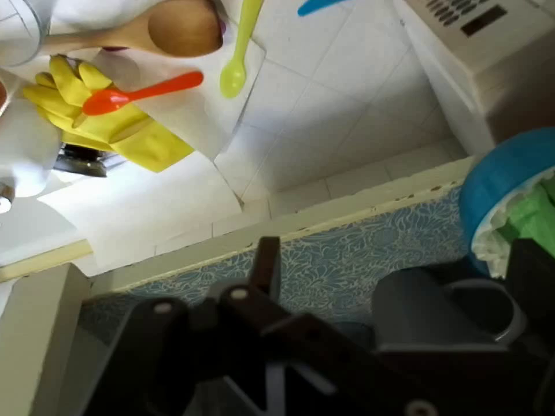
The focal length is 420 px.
What's the z-distance of the spot at <482, 71> from the camera? I need it in centimetres. A rough figure will do.
Maybe 35 centimetres.
Report the depth value at the spot at <381, 159>. I need it in centimetres. A rough figure will do.
Its depth is about 75 centimetres.
How far away does the spot at <118, 161> sit from the point where this was shot? I need it in centimetres. A rough figure will do.
It's roughly 68 centimetres from the lens.
Which one is less deep in the scene, the spot at <161, 130> or the spot at <35, 274>?
Should be the spot at <35, 274>.
Which is the far one, the spot at <397, 45> or the spot at <420, 338>?
The spot at <397, 45> lies farther out.
